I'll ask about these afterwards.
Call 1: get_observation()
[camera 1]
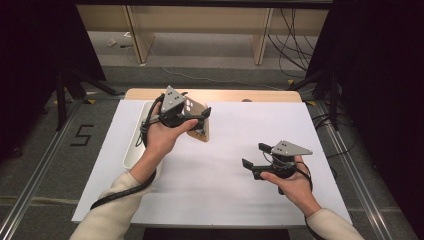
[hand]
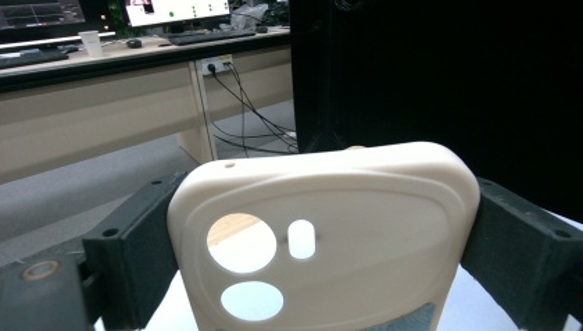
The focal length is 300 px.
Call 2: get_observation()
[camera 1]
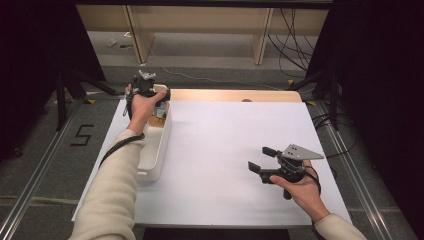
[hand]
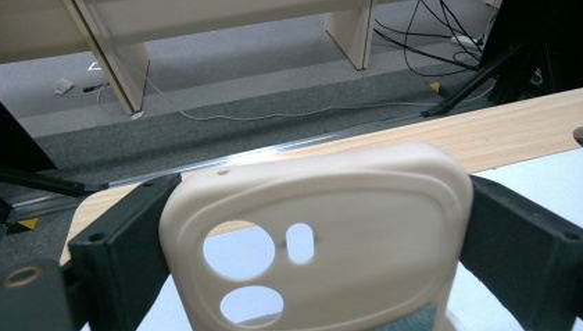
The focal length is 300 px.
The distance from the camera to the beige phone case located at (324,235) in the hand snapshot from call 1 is 8 centimeters.
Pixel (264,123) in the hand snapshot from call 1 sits 240 centimeters from the camera.
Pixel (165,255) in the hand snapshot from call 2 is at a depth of 8 centimeters.
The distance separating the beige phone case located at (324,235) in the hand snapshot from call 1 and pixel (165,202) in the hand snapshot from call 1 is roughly 4 centimeters.
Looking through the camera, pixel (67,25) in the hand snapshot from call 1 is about 147 centimeters away.
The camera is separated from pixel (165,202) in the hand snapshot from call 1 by 8 centimeters.
